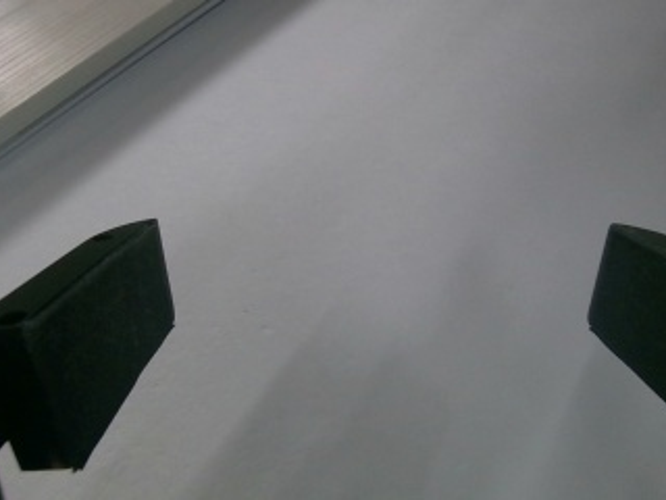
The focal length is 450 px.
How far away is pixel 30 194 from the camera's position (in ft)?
0.61

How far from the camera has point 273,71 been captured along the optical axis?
8.36 inches

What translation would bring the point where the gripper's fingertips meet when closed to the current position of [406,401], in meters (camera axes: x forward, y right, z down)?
(0.020, 0.008, 0.042)

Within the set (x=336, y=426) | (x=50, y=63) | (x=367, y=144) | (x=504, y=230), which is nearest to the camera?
(x=336, y=426)

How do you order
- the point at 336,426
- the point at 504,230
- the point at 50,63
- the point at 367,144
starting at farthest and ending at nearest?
the point at 50,63 > the point at 367,144 > the point at 504,230 > the point at 336,426

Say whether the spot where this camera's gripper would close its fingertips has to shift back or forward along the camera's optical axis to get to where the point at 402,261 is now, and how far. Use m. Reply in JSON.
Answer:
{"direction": "forward", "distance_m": 0.044}

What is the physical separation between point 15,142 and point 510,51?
8.81 inches

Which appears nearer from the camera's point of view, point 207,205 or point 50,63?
point 207,205

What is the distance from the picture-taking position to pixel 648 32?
203mm

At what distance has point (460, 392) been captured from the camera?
0.429 feet

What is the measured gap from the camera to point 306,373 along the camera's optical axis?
0.14 meters

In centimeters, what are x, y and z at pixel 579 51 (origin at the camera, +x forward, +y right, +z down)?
(20.1, 11.3, -9.1)

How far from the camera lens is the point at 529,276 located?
0.15 meters

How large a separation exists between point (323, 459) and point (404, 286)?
2.31 inches

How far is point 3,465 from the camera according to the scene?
115 mm

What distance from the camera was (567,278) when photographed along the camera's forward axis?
0.15 metres

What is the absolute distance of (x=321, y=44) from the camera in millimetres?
220

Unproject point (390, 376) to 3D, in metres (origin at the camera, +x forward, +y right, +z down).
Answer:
(0.135, 0.017, 0.038)

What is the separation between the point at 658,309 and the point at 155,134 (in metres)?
0.19

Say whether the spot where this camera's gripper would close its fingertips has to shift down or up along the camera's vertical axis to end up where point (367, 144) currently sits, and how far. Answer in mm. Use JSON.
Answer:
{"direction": "up", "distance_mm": 45}

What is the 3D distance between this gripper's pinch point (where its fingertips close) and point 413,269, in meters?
0.04

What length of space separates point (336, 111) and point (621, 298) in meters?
0.14

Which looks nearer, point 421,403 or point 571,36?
point 421,403

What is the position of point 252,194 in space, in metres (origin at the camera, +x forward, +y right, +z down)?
(0.176, -0.031, -0.021)

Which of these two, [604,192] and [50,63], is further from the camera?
[50,63]

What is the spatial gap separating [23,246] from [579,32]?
0.840ft

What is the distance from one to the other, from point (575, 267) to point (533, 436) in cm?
5.8
